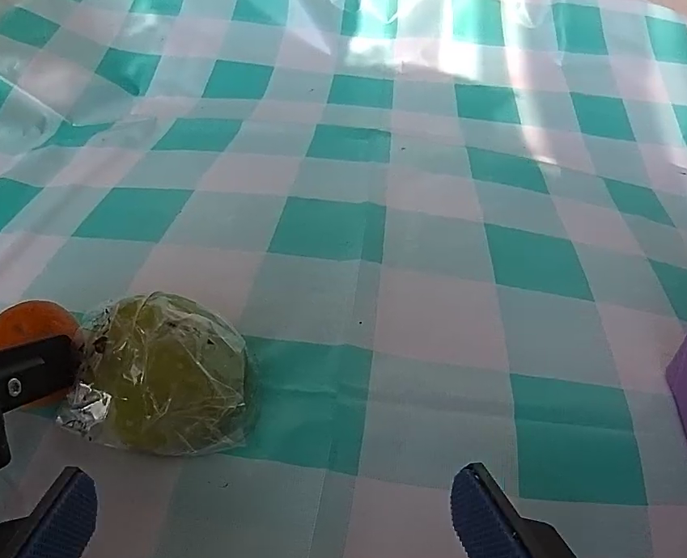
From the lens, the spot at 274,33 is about 46.4 cm away.
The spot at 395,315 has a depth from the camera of 21.6 cm.
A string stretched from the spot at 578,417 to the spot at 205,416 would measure 14.3 cm.
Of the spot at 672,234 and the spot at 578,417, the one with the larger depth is the spot at 672,234.
